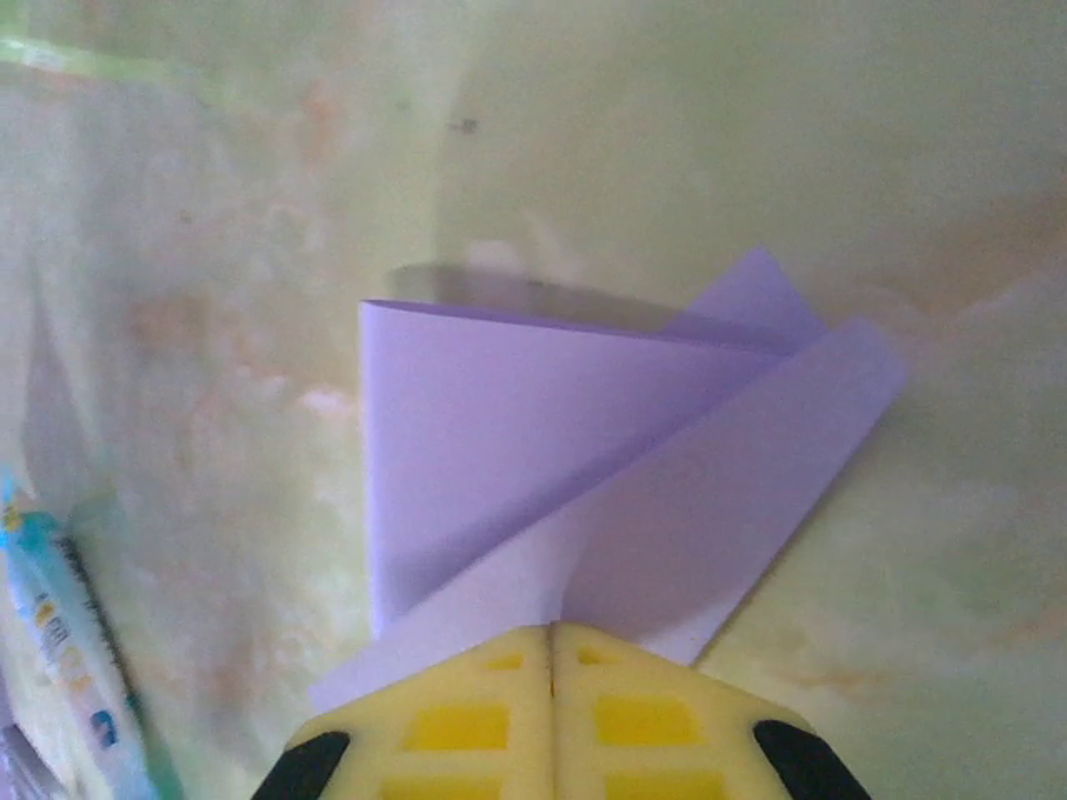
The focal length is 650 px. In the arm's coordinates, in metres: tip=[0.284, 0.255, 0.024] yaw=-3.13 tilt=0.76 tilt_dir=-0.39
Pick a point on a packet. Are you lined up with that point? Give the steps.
Packet: at (59, 634)
Going straight down, the gripper lands at: (619, 610)
Gap right in the image ≈ -0.273 m
Gap up in the image ≈ -0.087 m
Image right, in the arm's axes = (cos(yaw), sin(yaw)) = (cos(-3.13), sin(-3.13)) = (-1.000, -0.012)
Image up, in the arm's axes = (-sin(yaw), cos(yaw)) = (0.012, -1.000)
Move = gap right · image right + gap up · image up = -0.273 · (-1.000, -0.012) + (-0.087) · (0.012, -1.000) = (0.272, 0.090) m
Target = tip + move = (0.284, 0.255) + (0.272, 0.090) = (0.556, 0.345) m
Distance to move = √(0.272² + 0.090²) = 0.287 m
Lined up (within 0.02 m)? 0.287 ≥ 0.02, so no
